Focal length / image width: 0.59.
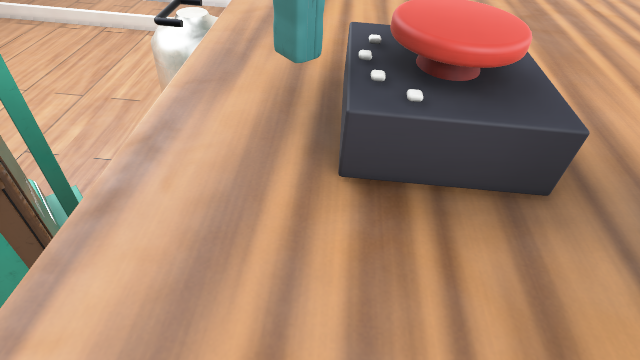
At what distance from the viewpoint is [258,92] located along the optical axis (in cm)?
28.1

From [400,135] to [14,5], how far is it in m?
3.162

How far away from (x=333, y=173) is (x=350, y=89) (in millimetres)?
48

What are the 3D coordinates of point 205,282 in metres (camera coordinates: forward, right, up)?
(0.163, -0.049, -0.044)

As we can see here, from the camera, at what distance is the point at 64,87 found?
1.906m

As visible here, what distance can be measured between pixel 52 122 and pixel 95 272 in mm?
1896

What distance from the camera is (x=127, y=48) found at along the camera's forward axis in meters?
2.263

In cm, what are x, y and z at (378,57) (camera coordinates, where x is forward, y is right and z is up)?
(23.3, 3.6, 7.5)

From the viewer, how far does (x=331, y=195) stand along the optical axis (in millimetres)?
207

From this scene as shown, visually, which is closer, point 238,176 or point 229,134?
point 238,176

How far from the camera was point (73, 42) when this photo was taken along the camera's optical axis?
2.279 meters

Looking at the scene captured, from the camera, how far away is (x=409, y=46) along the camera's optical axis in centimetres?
20.0

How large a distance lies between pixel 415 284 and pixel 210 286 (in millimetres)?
89

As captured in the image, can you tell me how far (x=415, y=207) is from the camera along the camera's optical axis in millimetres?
204

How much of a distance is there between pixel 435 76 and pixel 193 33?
1.193 meters

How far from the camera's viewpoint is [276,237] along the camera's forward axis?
18.3 centimetres

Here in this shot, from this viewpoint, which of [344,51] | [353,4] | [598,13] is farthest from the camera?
[598,13]

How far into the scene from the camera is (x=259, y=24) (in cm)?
37.6

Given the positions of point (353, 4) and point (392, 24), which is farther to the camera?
point (353, 4)

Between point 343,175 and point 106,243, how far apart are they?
0.122m

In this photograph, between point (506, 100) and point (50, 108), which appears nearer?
point (506, 100)

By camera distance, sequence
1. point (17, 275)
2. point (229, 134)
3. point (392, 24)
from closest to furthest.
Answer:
point (392, 24)
point (229, 134)
point (17, 275)

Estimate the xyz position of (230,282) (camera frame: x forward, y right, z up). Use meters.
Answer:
(0.164, -0.038, -0.044)
